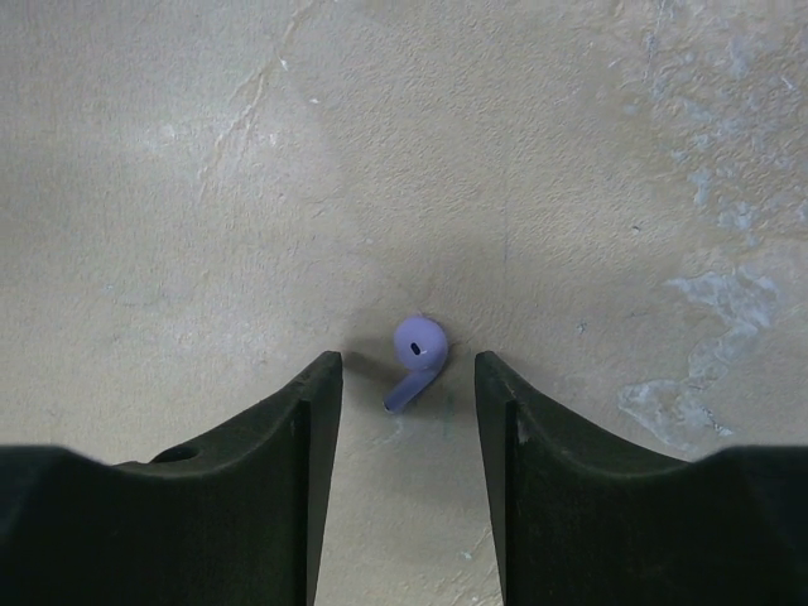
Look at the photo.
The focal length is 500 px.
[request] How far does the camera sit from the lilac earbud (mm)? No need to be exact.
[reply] 149
